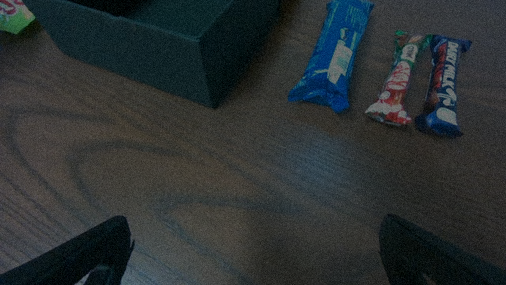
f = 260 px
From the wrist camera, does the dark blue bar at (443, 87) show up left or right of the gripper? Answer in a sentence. That's right.
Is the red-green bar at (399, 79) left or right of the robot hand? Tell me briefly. Right, I think.
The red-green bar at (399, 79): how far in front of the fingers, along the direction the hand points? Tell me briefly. 16 cm or so.
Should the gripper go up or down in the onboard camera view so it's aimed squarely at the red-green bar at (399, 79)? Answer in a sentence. Move the hand up.
